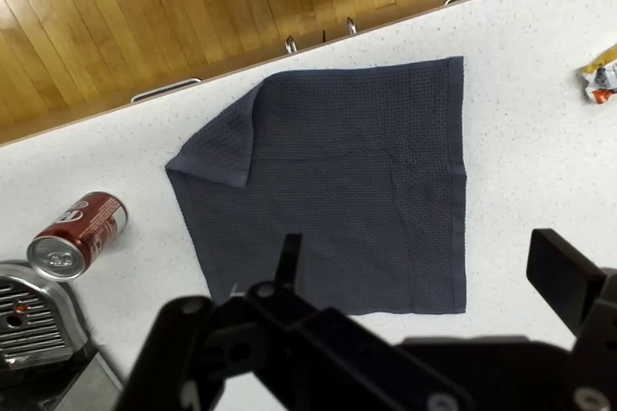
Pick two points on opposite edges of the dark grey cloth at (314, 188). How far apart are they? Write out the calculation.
Actual size ~ 34.7 cm
Edges: (174, 191), (465, 185)
Size in pixels = sqrt((465 - 174)**2 + (191 - 185)**2) = 291 px
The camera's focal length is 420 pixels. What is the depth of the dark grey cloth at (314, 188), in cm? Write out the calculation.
Distance from the camera = focal length * actual size / size in pixels = 420 * 34.7 / 291 = 50.1 cm
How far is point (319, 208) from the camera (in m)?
0.510
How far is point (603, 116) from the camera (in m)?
0.473
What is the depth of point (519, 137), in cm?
48.2
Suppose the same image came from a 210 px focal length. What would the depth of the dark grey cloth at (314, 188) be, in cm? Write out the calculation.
Distance from the camera = focal length * actual size / size in pixels = 210 * 34.7 / 291 = 25.0 cm
